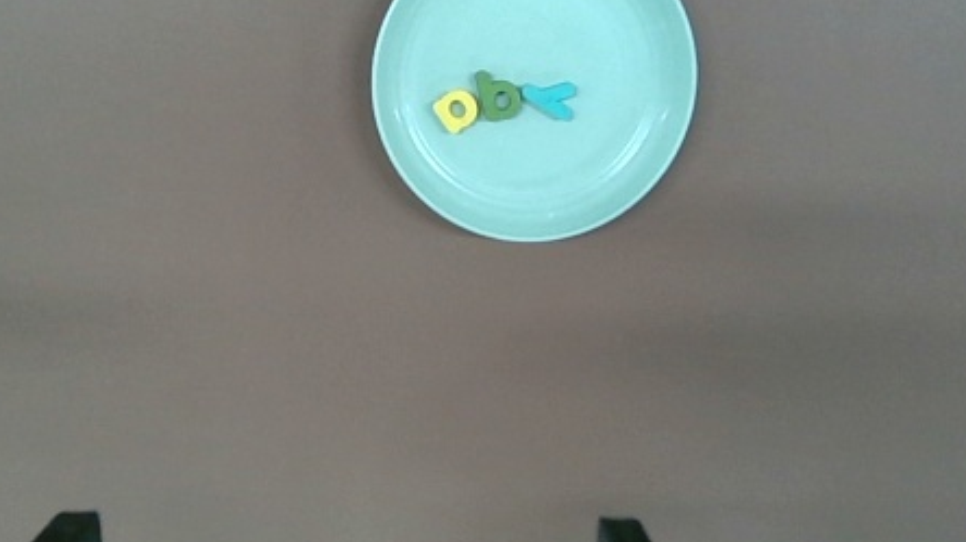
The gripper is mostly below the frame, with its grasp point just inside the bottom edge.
to reach the blue plate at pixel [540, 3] the gripper should move how much each direction in its frame
(Unit: centimetres) Round it.
That's 9 cm right, 16 cm up and 38 cm forward.
